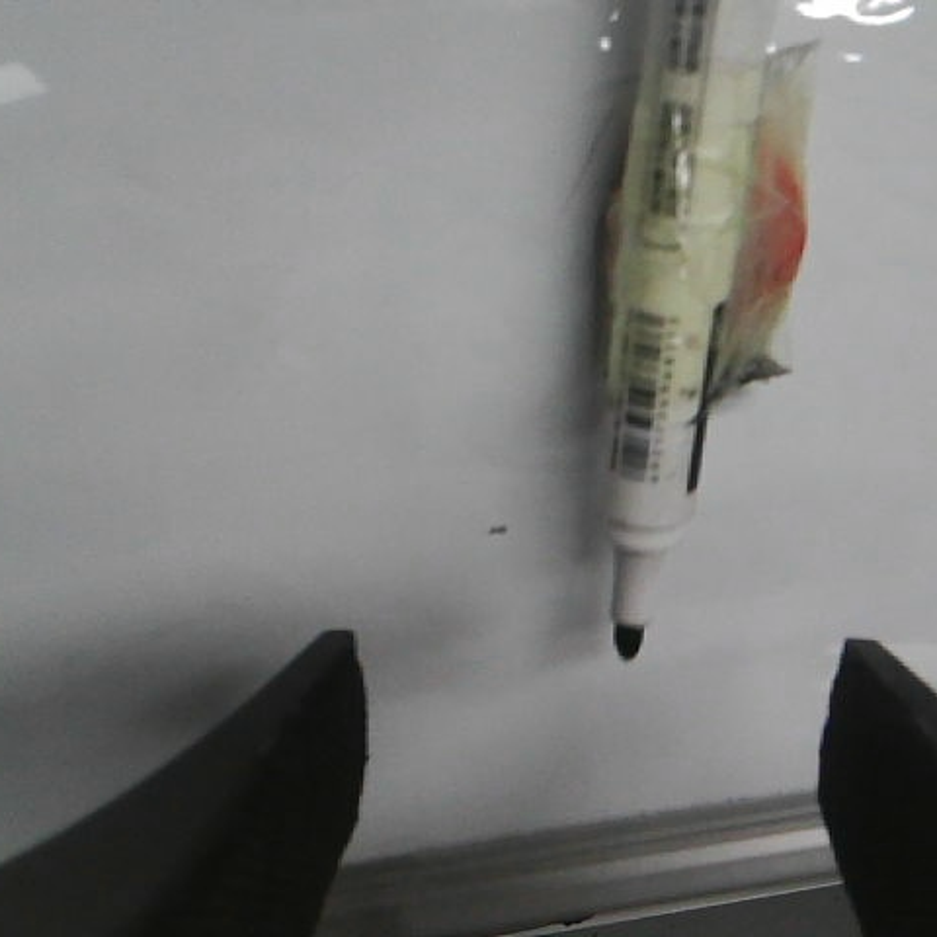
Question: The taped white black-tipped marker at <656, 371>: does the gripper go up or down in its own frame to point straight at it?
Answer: Up.

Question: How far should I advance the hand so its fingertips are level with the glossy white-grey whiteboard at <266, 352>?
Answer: 4.5 cm.

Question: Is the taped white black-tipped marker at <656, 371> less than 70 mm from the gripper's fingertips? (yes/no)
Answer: Yes.

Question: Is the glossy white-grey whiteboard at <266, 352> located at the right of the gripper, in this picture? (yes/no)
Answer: No.

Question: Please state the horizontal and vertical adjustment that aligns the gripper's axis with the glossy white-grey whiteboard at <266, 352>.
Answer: 5.0 cm left; 3.1 cm up.

